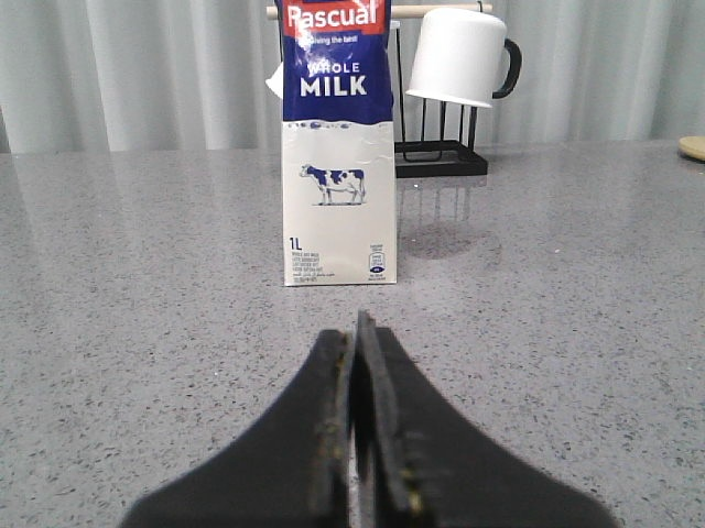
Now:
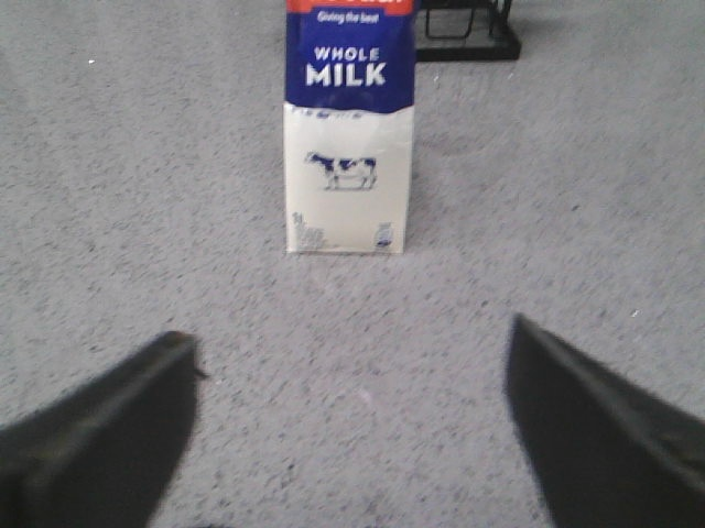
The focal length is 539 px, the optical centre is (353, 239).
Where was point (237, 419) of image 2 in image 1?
[233, 398]
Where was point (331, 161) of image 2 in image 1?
[323, 172]
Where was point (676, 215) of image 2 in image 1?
[652, 252]
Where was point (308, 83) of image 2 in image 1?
[303, 94]
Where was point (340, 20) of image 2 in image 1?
[327, 42]
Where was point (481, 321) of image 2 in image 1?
[480, 322]
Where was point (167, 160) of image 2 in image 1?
[172, 236]
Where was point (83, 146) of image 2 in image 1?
[93, 232]
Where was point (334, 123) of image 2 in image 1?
[325, 134]
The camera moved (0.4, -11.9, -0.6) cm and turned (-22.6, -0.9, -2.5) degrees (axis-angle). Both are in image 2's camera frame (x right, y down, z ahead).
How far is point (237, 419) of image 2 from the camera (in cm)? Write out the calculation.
Match in image 1: (233, 398)
Lens distortion: small
With the camera's turn undone = (233, 398) rotated by (22.6, 0.9, 2.5) degrees = (244, 176)
Parallax in y = 176 - 419 = -243 px
Pixels from centre = 176 - 239 = -63 px
Depth = (focal length × move down - pixels from centre × move ahead) / parallax = (539 × (-11.9) - (-63) × (-0.6)) / (-243) = (-6414.1 - 37.8) / (-243) = -6451.9 / (-243) = 26.6 cm
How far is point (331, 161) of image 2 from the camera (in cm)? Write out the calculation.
Match in image 1: (323, 172)
Lens distortion: small
With the camera's turn undone = (323, 172) rotated by (22.6, 0.9, 2.5) degrees = (336, -69)
Parallax in y = -69 - 161 = -230 px
Pixels from centre = -69 - 239 = -308 px
Depth = (focal length × move down - pixels from centre × move ahead) / parallax = (539 × (-11.9) - (-308) × (-0.6)) / (-230) = (-6414.1 - 184.8) / (-230) = -6598.9 / (-230) = 28.7 cm
